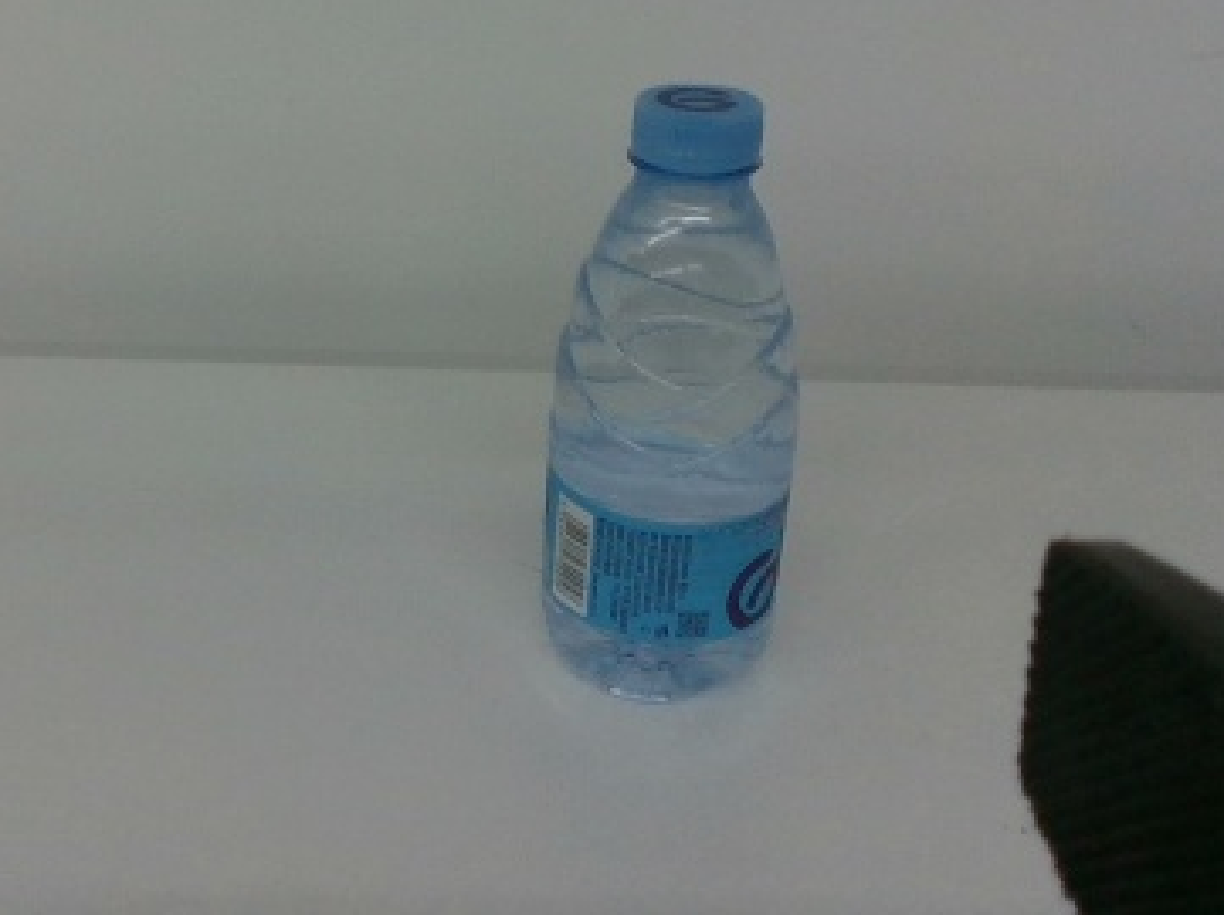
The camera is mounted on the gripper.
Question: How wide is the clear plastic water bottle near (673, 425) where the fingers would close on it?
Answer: about 5.9 centimetres

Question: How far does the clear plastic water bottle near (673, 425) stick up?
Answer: about 17.3 centimetres

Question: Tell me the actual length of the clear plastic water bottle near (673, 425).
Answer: about 16.1 centimetres

